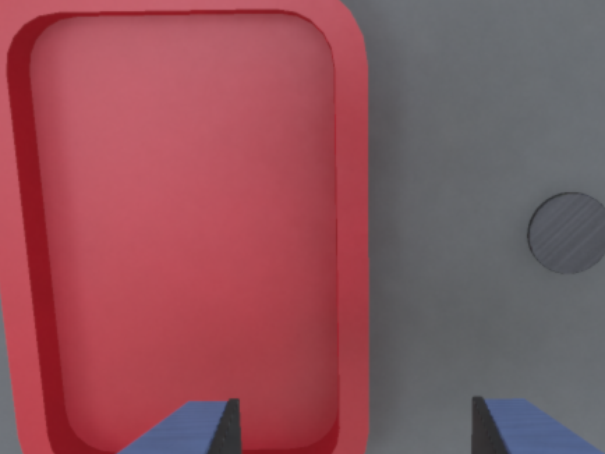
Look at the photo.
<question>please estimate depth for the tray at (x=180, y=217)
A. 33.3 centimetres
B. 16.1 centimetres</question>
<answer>B</answer>
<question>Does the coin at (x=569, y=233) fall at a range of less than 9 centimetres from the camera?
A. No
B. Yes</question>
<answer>A</answer>
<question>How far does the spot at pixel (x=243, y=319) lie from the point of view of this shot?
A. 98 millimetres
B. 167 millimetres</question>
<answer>B</answer>
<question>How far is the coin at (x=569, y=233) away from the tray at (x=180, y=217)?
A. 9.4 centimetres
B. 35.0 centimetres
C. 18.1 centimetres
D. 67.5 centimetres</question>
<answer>A</answer>
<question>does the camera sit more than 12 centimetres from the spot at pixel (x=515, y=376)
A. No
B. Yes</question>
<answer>B</answer>
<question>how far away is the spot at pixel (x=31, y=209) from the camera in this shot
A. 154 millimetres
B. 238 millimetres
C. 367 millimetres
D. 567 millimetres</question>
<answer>A</answer>
